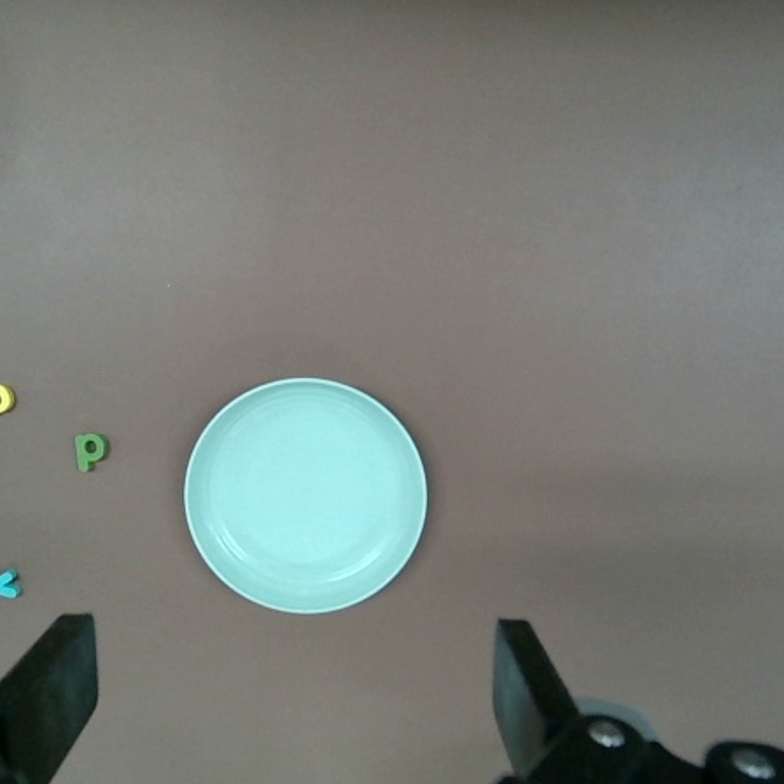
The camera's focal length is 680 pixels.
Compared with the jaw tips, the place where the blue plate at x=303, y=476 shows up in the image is higher.
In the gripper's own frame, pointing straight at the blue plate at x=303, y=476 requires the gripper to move down.
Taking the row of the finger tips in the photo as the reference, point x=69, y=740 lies below it.
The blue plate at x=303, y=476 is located 409 millimeters from the end effector's fingertips.
